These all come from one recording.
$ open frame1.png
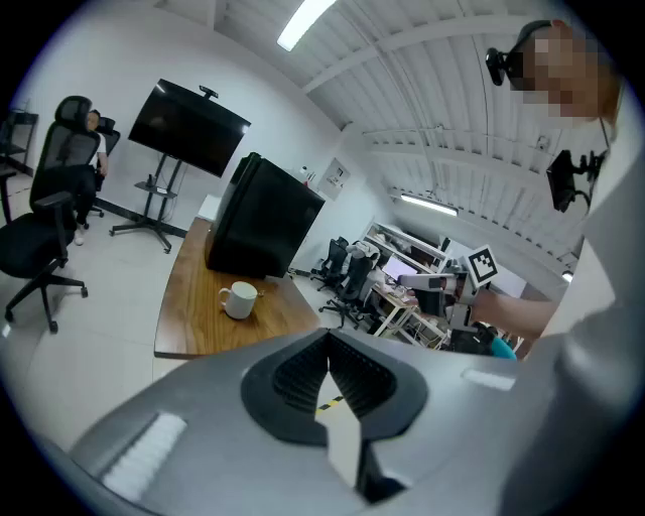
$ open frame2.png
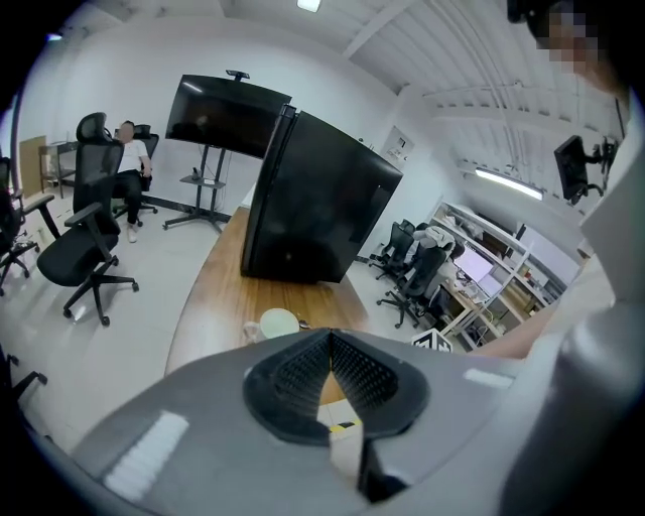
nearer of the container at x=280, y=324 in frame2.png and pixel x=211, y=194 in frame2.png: the container at x=280, y=324 in frame2.png
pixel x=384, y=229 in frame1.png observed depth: 3.81 meters
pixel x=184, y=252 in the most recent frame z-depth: 1.23 meters
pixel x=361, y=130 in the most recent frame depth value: 1.57 meters
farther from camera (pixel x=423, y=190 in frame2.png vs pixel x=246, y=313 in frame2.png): pixel x=423, y=190 in frame2.png
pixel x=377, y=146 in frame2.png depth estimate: 1.72 meters
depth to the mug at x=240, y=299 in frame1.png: 0.39 meters
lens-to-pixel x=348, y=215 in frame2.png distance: 0.44 meters
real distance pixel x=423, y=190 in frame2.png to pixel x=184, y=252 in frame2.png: 3.61 meters
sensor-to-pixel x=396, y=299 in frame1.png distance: 2.06 meters
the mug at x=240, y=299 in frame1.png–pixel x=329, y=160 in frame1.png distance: 2.56 meters
